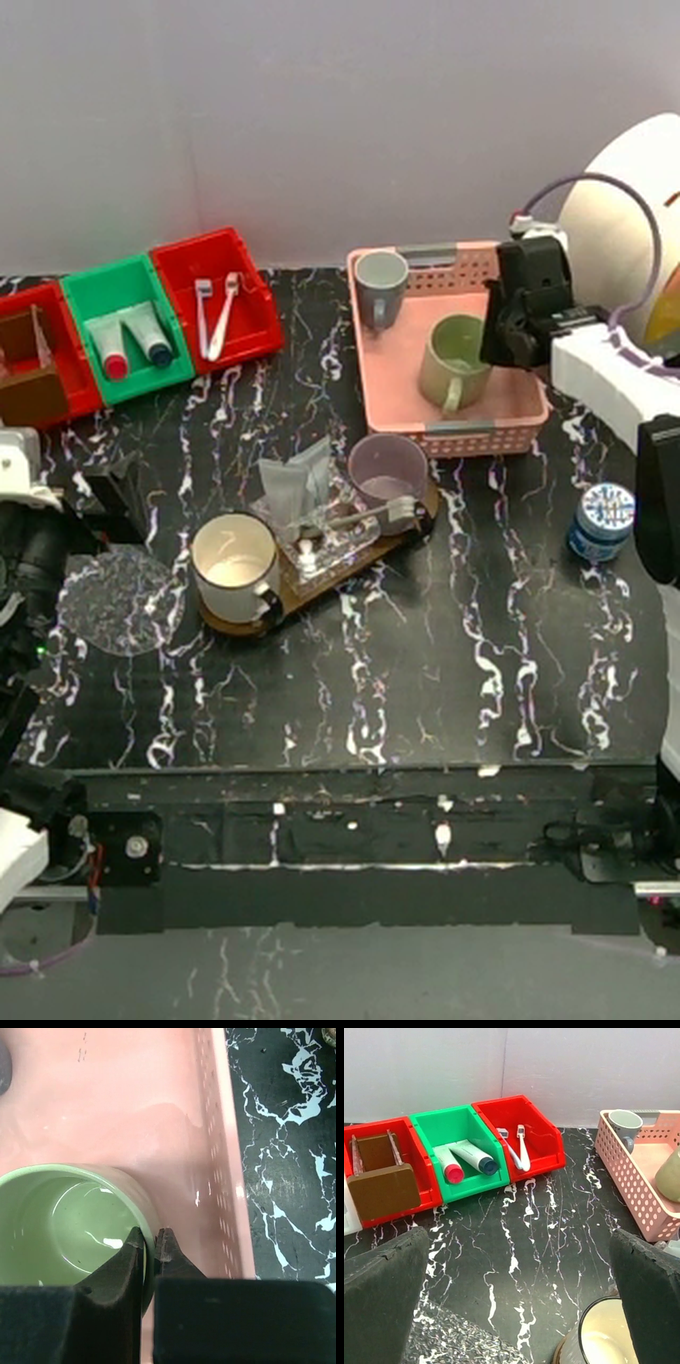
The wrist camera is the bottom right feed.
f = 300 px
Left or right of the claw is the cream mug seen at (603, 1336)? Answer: right
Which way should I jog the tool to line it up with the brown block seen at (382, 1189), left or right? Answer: left
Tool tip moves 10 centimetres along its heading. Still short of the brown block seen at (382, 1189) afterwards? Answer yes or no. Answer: Yes.
